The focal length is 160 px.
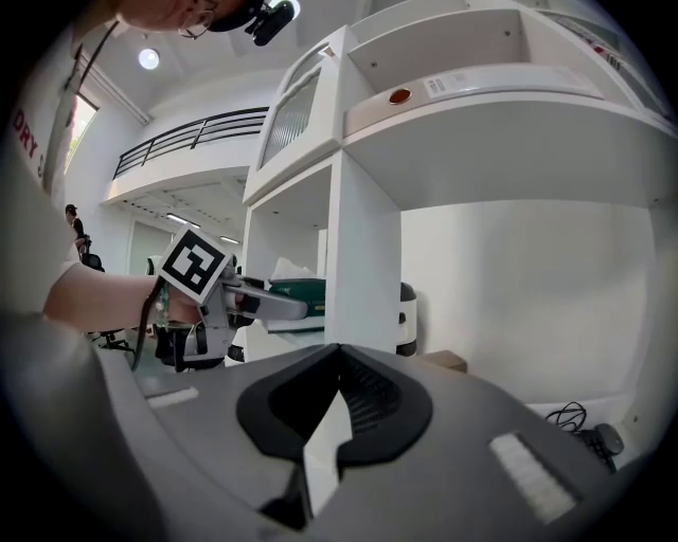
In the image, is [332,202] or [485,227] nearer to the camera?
[332,202]

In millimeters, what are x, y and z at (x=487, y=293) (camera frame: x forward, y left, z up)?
(557, -654, -118)

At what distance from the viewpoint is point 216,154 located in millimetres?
1565

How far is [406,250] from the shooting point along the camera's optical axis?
1.332m

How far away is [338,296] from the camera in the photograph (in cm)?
16.7

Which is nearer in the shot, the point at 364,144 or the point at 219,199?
the point at 364,144

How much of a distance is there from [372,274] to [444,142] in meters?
0.193

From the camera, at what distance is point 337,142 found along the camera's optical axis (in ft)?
0.549

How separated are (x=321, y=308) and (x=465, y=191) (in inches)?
12.49

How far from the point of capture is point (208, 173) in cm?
163.7

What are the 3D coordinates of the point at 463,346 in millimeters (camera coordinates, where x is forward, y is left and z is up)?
(659, -637, -413)

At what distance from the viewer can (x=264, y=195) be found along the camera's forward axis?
29.6cm

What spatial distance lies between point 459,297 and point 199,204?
15.632ft

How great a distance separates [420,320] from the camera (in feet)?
3.588

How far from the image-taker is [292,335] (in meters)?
0.206

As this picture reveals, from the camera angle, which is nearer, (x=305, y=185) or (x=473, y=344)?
(x=305, y=185)

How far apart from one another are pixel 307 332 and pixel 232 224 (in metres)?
5.272

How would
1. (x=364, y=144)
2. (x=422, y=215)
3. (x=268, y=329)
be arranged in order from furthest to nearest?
1. (x=422, y=215)
2. (x=268, y=329)
3. (x=364, y=144)

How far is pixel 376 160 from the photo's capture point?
18.9cm

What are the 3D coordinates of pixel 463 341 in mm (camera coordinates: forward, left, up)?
(665, -637, -385)

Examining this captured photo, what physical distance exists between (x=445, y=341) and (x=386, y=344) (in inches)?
32.44

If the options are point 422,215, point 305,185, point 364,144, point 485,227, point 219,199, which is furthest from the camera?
point 219,199

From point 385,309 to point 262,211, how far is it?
0.340 meters
